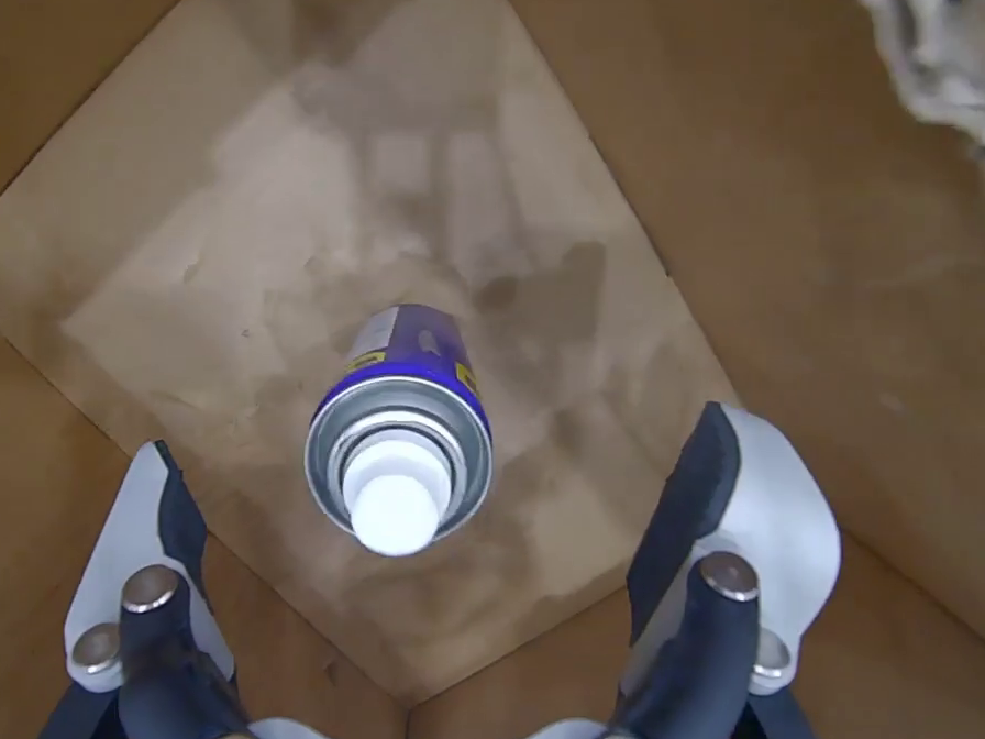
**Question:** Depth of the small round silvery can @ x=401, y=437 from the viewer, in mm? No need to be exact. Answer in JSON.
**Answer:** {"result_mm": 111}

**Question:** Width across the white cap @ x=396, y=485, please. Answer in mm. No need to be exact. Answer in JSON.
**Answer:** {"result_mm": 22}

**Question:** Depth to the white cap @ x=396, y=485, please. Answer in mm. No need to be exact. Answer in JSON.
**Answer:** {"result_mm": 105}

